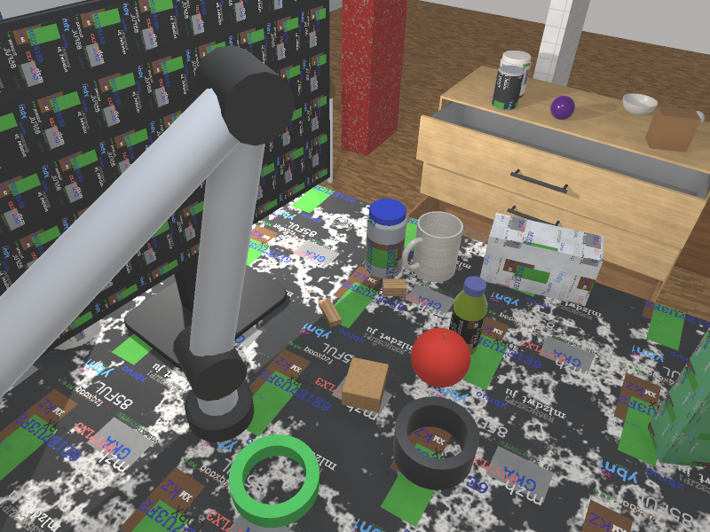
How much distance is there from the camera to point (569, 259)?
896 mm

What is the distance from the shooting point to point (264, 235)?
1.07 metres

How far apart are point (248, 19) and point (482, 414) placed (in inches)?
24.04

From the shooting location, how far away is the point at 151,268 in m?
0.77

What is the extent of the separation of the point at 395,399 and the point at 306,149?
16.96 inches

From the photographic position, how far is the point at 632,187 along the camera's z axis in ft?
4.60

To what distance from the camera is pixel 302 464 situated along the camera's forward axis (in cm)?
70.0

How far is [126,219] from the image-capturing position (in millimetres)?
448

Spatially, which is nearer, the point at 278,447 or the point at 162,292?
the point at 278,447

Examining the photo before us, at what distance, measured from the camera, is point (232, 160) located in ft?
1.71

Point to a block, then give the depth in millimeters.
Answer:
(394,287), 938 millimeters

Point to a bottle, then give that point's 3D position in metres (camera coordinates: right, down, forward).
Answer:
[469, 311], at (0.162, 0.064, 0.794)

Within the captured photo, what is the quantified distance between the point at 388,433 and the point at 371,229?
0.33m

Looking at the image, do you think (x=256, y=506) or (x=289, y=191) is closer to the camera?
(x=256, y=506)

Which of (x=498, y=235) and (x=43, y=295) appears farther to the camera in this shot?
(x=498, y=235)

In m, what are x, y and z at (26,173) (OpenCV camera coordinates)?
(-0.340, -0.096, 0.581)

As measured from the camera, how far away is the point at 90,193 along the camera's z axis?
651 millimetres

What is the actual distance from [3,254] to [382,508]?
1.673 ft

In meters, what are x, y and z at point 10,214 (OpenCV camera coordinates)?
(-0.359, -0.054, 0.586)
